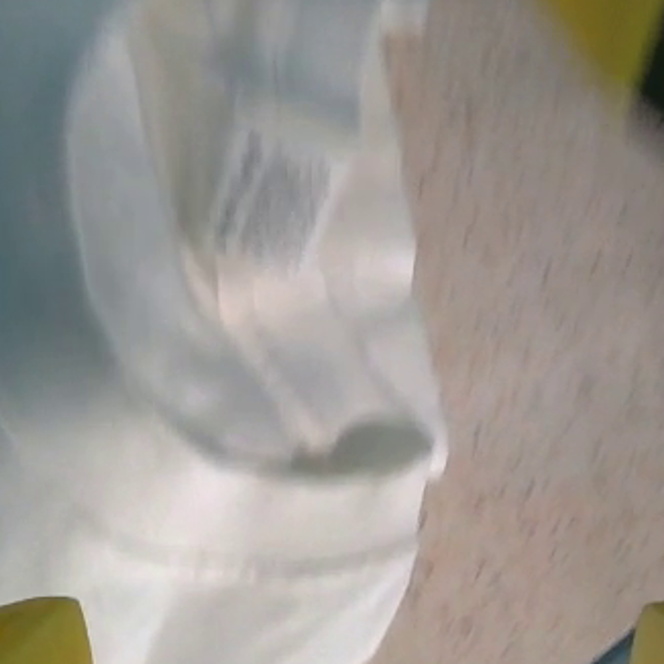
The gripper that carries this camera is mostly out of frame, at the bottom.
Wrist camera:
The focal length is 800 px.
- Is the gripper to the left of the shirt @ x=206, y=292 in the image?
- no
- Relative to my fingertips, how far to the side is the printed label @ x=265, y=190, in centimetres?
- left by 2.3 cm
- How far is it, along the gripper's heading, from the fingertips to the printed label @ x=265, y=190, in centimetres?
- around 11.8 cm
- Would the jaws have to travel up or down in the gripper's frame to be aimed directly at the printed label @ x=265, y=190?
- up
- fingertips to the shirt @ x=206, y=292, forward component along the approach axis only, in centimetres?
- around 10.0 cm
